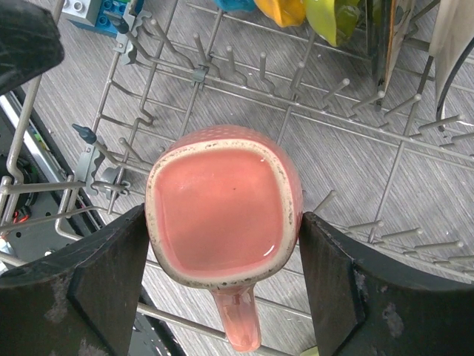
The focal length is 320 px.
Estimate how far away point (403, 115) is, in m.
0.310
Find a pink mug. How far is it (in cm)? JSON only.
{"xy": [222, 208], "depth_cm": 10.6}
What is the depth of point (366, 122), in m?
0.326
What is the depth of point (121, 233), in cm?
10.9
